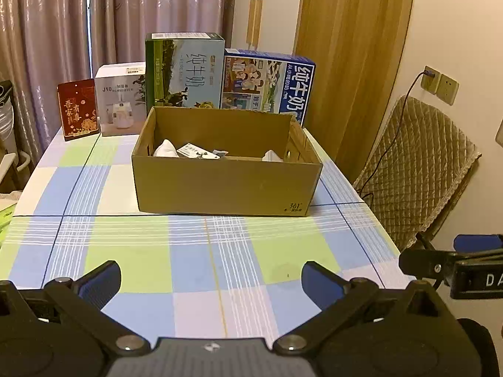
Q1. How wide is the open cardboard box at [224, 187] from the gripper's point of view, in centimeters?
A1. Something like 32.6cm.

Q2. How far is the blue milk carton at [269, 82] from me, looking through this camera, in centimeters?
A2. It's about 74.0cm away.

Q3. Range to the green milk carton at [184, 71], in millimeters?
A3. It's 654mm away.

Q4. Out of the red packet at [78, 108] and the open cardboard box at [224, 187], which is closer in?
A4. The open cardboard box is the nearer one.

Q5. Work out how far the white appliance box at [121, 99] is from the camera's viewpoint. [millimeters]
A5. Approximately 672mm.

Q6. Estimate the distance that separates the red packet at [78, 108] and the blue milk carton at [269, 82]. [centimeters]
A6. Roughly 54.3cm.

